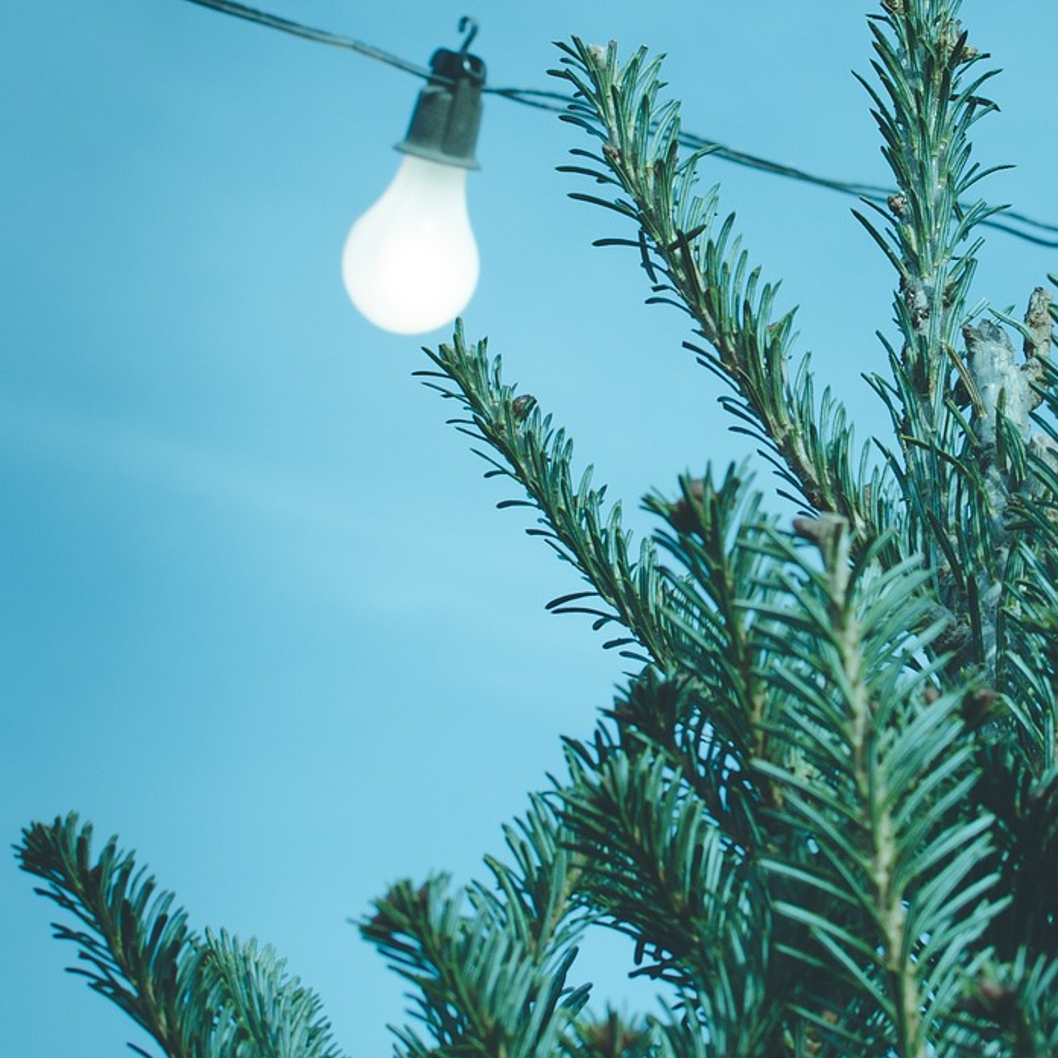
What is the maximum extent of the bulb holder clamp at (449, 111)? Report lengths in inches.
2.1 in.
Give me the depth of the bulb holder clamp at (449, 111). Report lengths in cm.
119.1 cm.
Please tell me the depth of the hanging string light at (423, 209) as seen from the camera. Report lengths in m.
1.167 m.
